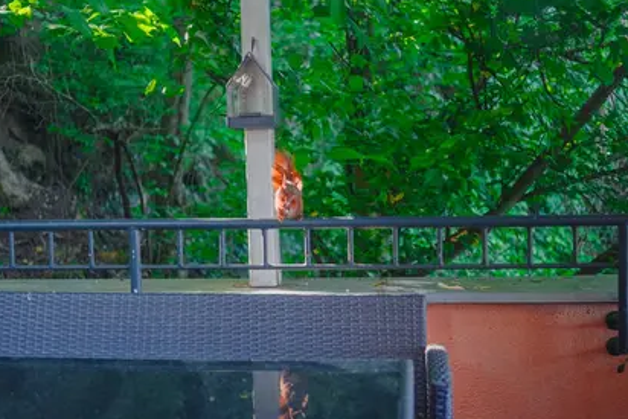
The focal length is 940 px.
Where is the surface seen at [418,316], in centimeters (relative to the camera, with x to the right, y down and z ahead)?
(18, 18, 163)

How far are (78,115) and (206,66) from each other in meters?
2.52

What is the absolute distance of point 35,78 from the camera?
6.00 metres

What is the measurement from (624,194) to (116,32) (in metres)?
2.59

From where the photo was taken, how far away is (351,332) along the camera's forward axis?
1.63 metres

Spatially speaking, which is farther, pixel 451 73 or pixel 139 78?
pixel 139 78

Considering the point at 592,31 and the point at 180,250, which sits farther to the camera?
the point at 592,31

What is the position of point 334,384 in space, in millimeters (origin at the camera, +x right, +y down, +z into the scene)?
(29, 248, 1331)

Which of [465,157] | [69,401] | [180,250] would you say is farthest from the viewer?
[465,157]

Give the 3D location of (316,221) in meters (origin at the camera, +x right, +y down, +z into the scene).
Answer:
(0.01, 0.03, 2.58)

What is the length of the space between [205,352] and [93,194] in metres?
5.19

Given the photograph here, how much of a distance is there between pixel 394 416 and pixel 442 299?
4.48 feet

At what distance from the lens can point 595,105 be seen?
4.26 m

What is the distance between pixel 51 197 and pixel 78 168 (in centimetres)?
30

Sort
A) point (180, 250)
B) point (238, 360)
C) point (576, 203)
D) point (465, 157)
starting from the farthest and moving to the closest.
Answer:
point (576, 203) > point (465, 157) > point (180, 250) > point (238, 360)

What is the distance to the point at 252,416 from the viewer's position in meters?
1.19

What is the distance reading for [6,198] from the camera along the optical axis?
6226 millimetres

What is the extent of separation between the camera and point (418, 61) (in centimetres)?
437

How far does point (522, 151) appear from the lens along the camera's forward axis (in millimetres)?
3929

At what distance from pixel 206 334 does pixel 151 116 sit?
4821mm

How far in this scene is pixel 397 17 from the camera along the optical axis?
3895 mm

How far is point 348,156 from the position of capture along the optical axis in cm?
336
